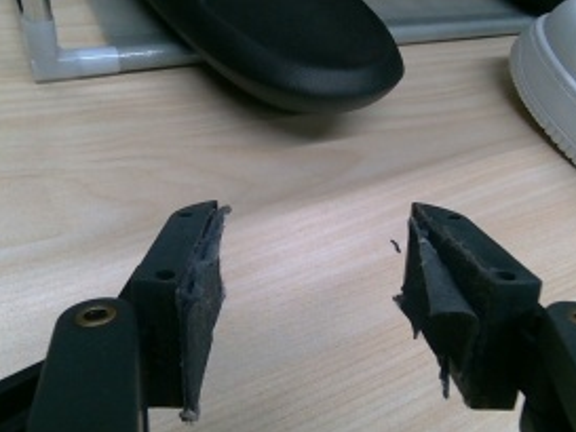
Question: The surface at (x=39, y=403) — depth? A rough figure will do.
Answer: Approximately 5 centimeters.

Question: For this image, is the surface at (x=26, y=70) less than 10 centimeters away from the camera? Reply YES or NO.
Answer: NO.

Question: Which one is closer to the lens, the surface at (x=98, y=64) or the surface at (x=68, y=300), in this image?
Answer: The surface at (x=68, y=300), it seems.

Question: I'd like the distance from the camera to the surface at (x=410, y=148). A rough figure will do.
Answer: It's about 23 centimeters away.

